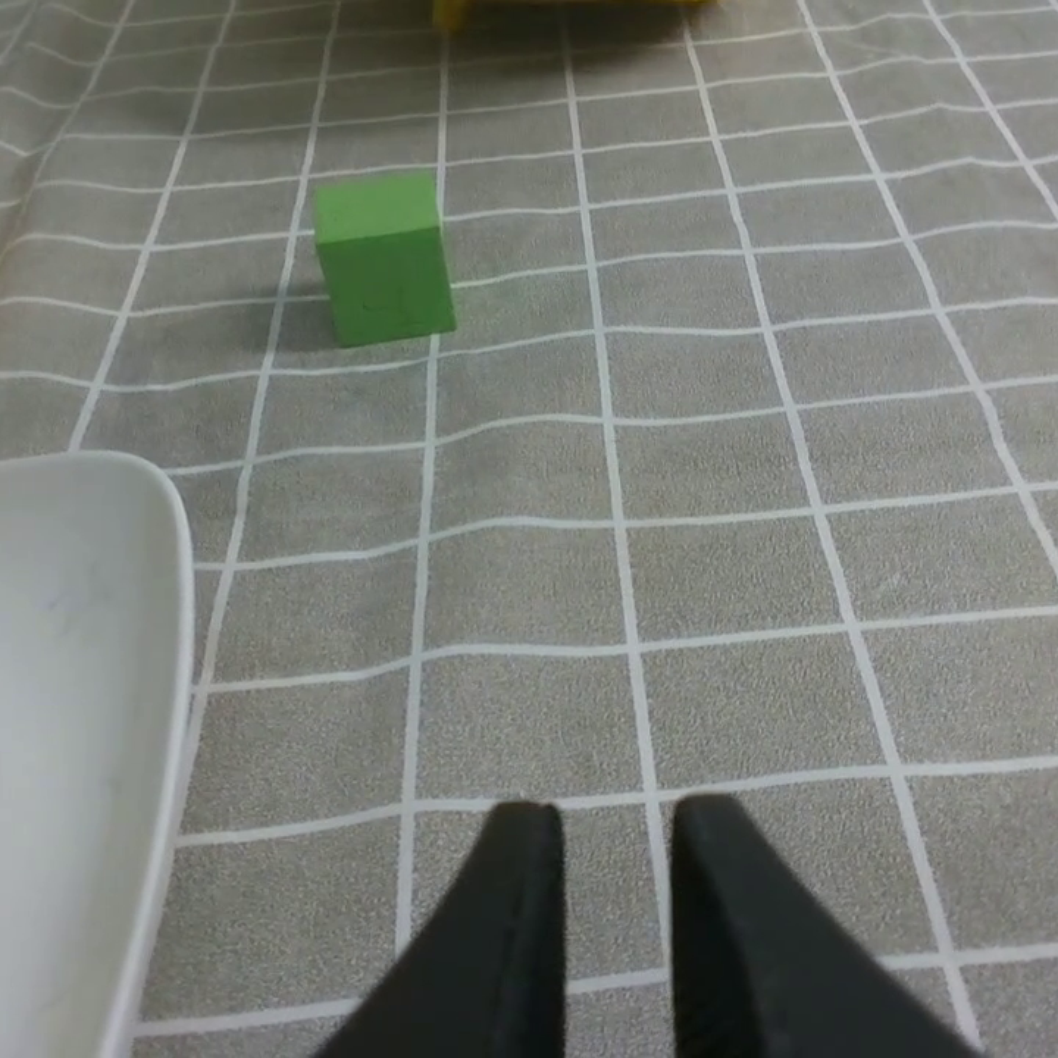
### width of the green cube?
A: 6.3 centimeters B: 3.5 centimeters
B

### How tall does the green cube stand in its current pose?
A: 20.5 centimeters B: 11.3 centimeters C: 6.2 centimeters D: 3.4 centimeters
D

